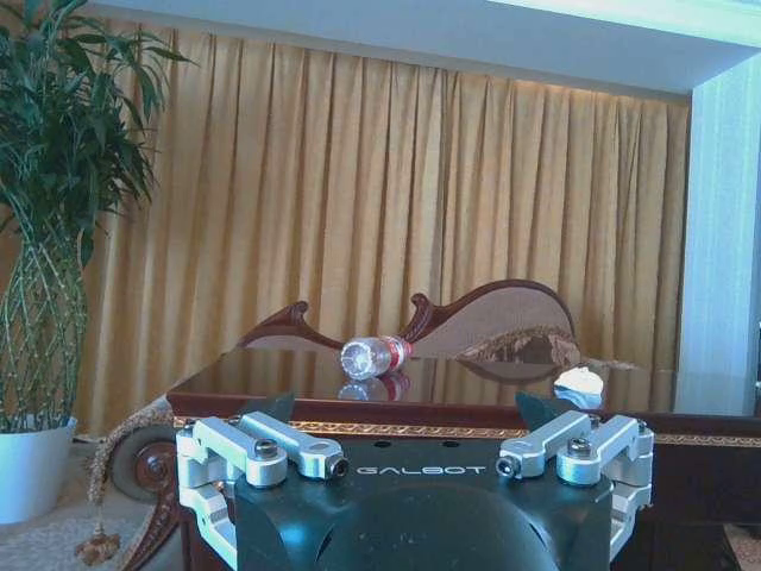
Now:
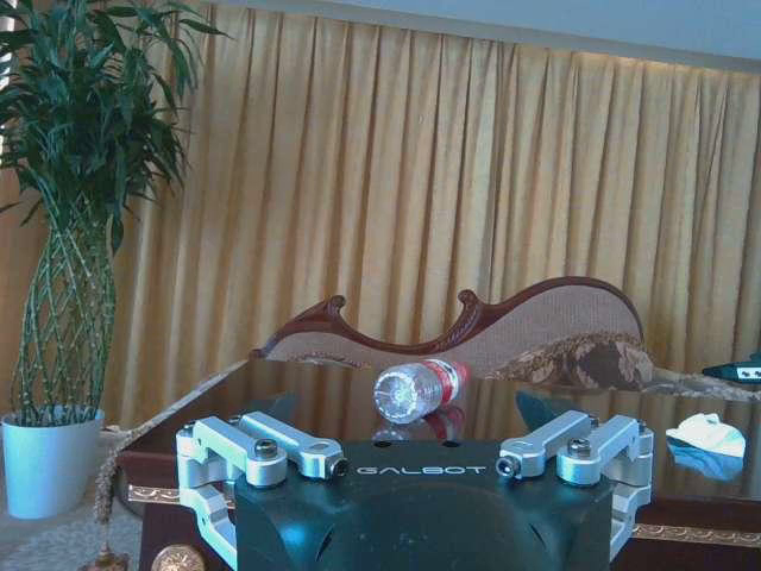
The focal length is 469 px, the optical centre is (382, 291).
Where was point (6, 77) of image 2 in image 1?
out of view
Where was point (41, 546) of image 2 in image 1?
[20, 546]
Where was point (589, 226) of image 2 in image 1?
[527, 234]
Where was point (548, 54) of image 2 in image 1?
[487, 80]
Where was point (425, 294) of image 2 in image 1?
[381, 299]
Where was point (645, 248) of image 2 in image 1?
[576, 253]
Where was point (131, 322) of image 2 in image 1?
[98, 333]
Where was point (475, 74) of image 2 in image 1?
[422, 97]
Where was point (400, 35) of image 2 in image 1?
[352, 61]
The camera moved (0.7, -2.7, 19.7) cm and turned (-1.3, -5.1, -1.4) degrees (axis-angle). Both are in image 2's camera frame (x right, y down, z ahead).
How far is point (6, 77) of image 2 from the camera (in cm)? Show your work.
In image 1: out of view, so can't triangulate
Depth by eye ≈ 174.0 cm
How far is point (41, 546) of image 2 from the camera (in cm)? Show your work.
In image 1: (20, 546)
Lens distortion: small
With the camera's turn undone = (20, 546) rotated by (1.3, 5.1, 1.4) degrees = (81, 510)
Shift in x = 81 − 41 = 40 px
Pixels from centre = 81 − 382 = -301 px
Depth = (focal length × move right − pixels from centre × move ahead) ÷ shift = (469 × 0.7 − (-301) × 19.7) ÷ 40 = (328.3 − (-5929.7)) ÷ 40 = 6258 ÷ 40 = 156.4 cm
